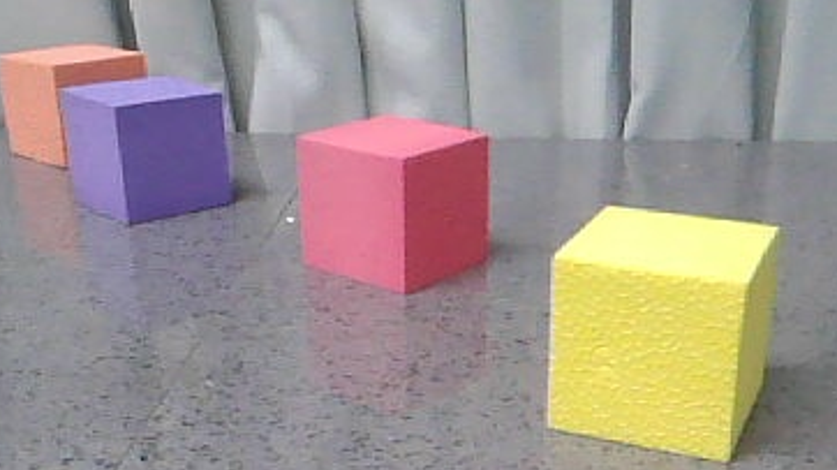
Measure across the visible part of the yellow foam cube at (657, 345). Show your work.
True span ≈ 8.1 cm
Edge pixels: (645, 448), (673, 213)
Span in pixels = √((673 - 645)² + (448 - 213)²) = 237 px
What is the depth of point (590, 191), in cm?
64.4
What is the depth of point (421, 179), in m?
0.479
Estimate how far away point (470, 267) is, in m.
0.520
